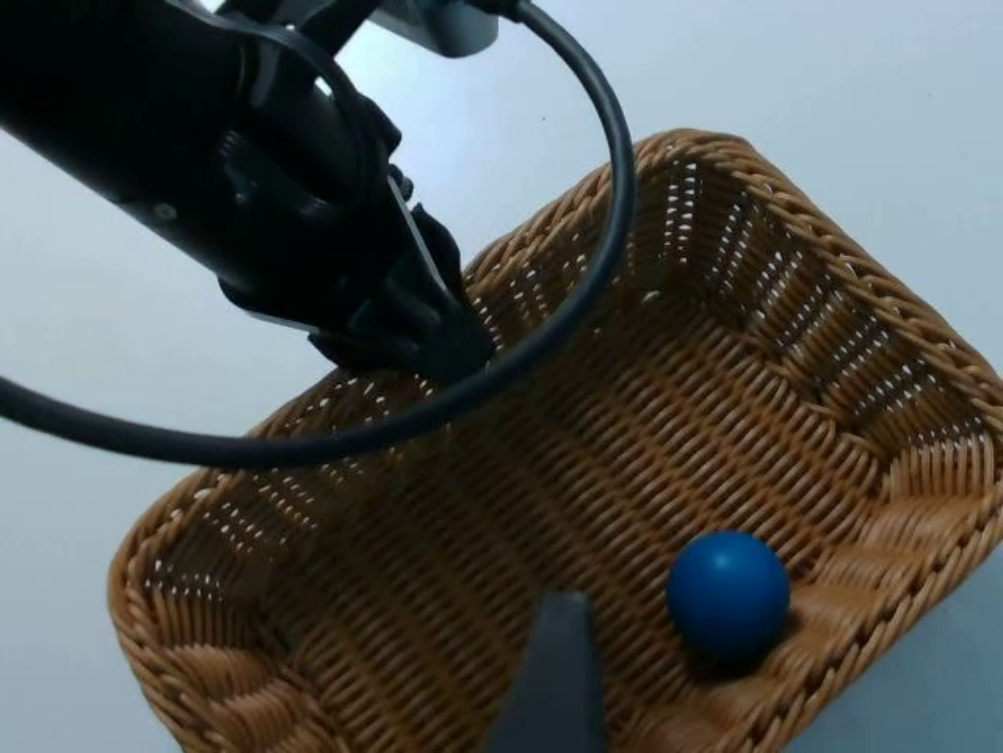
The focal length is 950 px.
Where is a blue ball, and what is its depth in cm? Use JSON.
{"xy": [729, 587], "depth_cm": 33.5}
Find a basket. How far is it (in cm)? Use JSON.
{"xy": [757, 383], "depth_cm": 40.4}
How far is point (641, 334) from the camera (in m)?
0.42
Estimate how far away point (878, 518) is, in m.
0.38
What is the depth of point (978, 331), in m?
0.42
